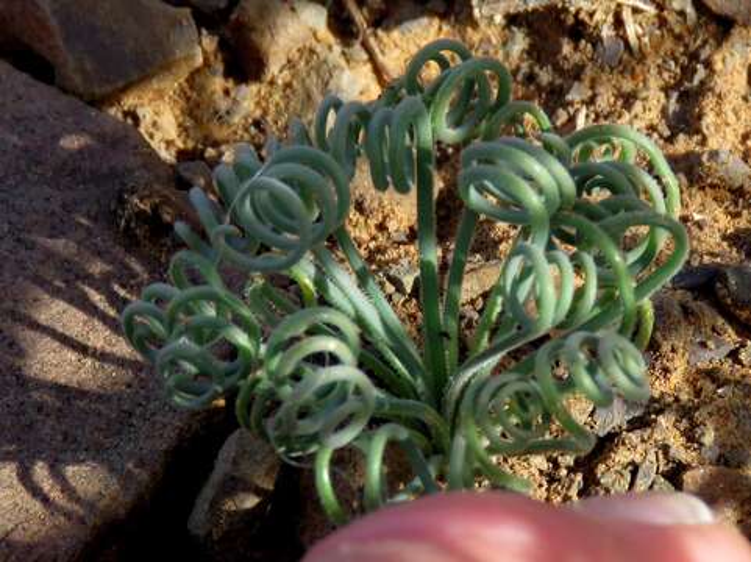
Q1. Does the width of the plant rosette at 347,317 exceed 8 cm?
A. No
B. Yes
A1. A.

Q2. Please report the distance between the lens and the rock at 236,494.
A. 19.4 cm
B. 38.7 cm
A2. A.

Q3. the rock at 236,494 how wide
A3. 0.8 cm

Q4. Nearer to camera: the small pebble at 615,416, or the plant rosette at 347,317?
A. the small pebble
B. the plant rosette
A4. B.

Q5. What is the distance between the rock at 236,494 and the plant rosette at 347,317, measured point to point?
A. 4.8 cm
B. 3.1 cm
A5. B.

